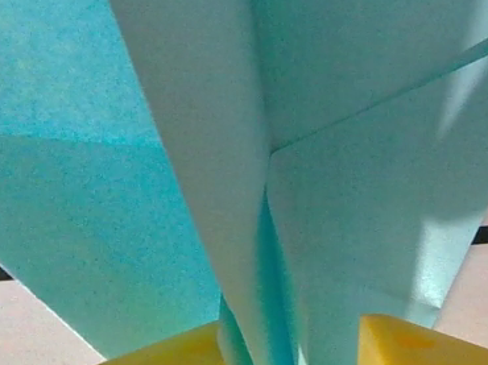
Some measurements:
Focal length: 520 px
In the wrist view, how should the gripper be shifted to sit in line with the paper @ <343, 5>? Give it in inches. Answer: 0 inches to the right / 2 inches up.
What is the projected distance from the fingertips to the paper @ <343, 5> along the approach direction? Give it in inches. Answer: 1 inch.
